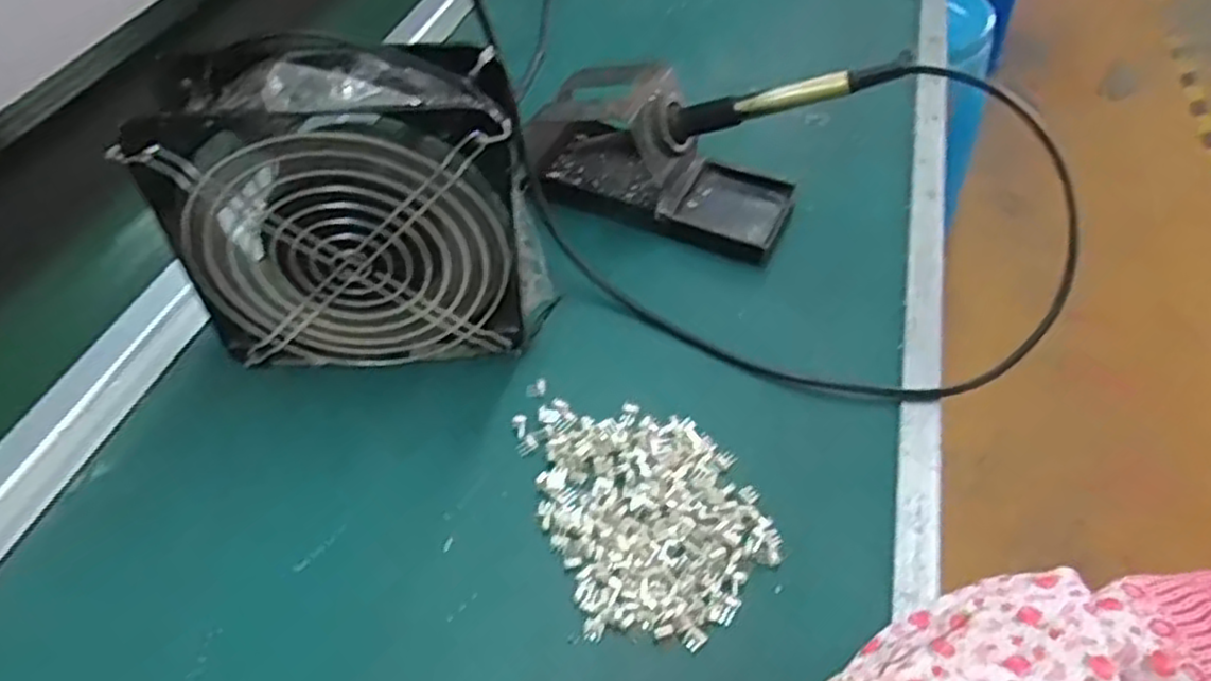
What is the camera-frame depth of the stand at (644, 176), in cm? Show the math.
Opposite edges: (529, 120), (793, 203)
True size parallel to the image plane ≈ 16.8 cm
Size in the image = √((793 − 529)² + (203 − 120)²) = 277 px
Focal length ≈ 780 px
Distance from the camera = focal length × true size / size in the image = 780 × 16.8 / 277 = 47.3 cm
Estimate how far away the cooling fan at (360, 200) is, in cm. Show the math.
Opposite edges: (105, 158), (518, 158)
True size parallel to the image plane ≈ 19.3 cm
Size in the image = 518 − 105 = 413 px
Distance from the camera = focal length × true size / size in the image = 780 × 19.3 / 413 = 36.5 cm
